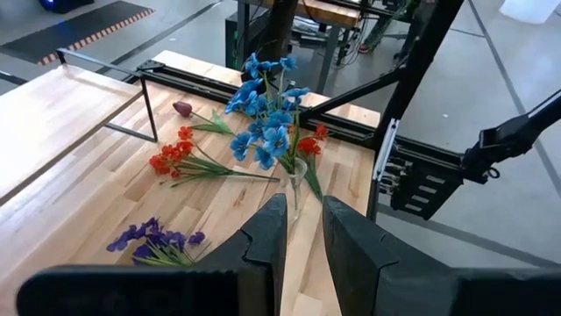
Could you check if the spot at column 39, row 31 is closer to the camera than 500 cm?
yes
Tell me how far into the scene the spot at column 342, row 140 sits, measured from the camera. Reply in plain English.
That's 77.7 cm.
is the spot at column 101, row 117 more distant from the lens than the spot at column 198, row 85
no
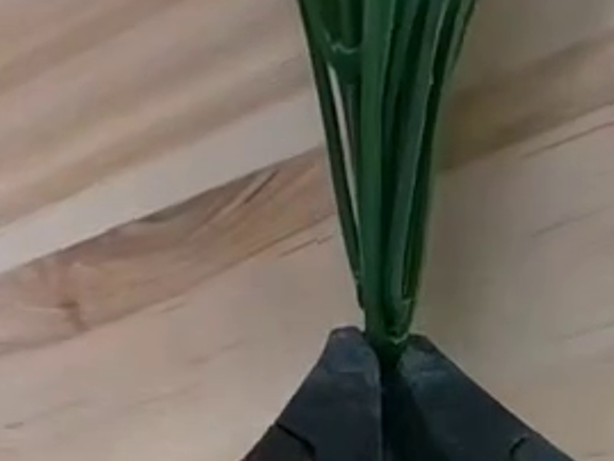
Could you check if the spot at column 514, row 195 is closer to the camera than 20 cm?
yes
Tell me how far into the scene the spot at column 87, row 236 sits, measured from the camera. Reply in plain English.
That's 12.9 cm.
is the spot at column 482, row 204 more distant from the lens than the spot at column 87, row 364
no
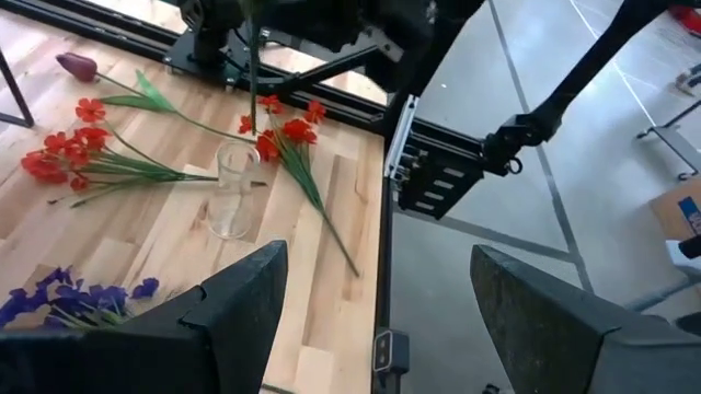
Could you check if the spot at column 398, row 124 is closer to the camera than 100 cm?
yes
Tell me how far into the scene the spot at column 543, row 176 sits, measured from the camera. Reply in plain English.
That's 243.9 cm.
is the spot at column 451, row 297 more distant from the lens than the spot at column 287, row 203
yes
